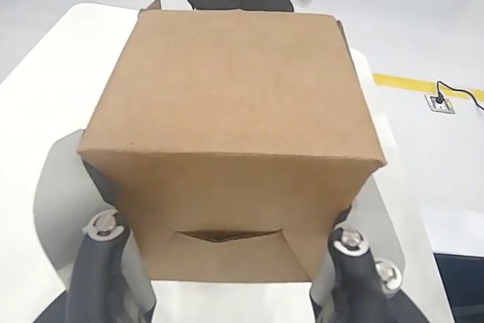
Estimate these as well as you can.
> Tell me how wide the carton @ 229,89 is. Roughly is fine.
Approximately 8 centimeters.
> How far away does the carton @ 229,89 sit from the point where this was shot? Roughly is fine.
10 centimeters from the camera.
